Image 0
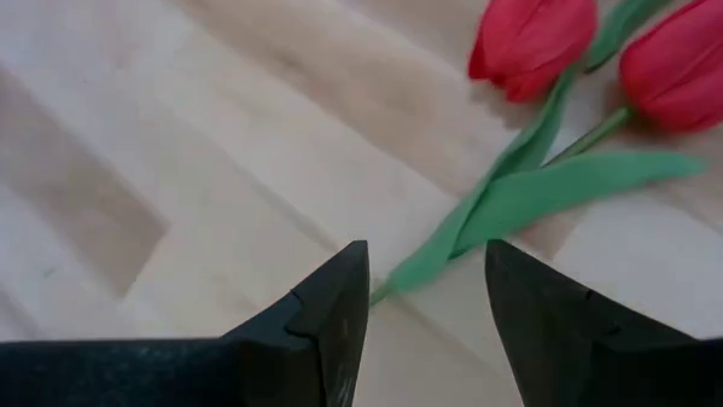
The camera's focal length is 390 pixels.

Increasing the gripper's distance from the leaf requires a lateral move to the left.
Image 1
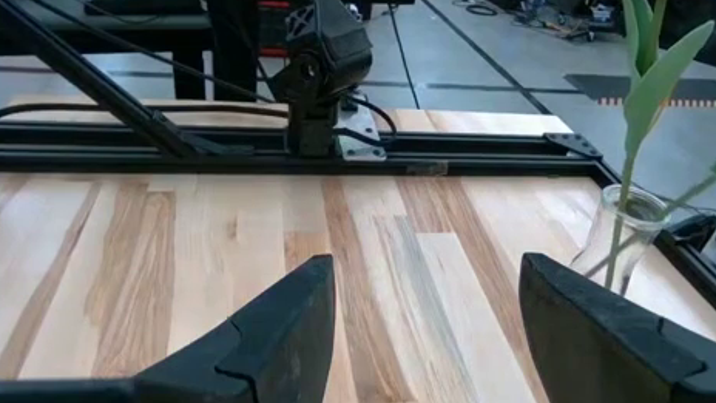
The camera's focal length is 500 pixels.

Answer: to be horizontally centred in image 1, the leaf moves left.
